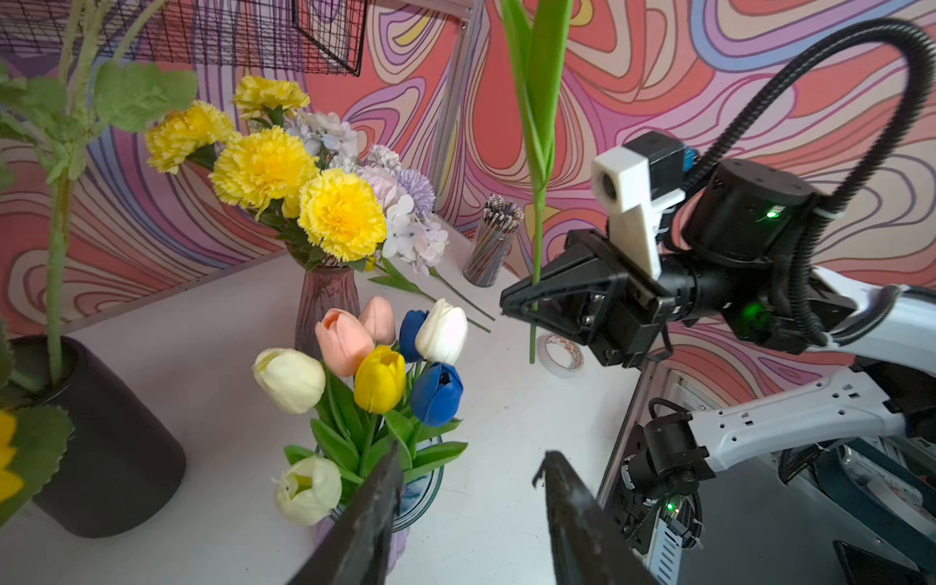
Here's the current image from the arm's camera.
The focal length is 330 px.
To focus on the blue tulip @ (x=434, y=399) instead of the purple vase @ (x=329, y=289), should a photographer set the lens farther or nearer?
Nearer.
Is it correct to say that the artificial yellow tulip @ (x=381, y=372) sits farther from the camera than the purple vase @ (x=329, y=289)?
No.
